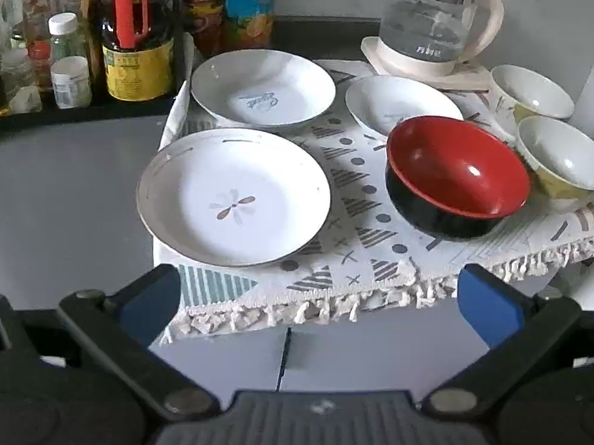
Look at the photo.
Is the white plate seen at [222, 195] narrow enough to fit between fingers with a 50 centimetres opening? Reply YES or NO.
YES
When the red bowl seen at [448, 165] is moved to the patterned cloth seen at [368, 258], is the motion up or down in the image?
down
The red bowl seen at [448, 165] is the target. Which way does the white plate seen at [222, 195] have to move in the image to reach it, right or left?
right
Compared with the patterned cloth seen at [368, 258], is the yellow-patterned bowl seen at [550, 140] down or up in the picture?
up
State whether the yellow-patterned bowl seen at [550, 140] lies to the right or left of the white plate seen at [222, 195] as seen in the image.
right
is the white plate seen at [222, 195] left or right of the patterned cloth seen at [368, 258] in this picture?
left
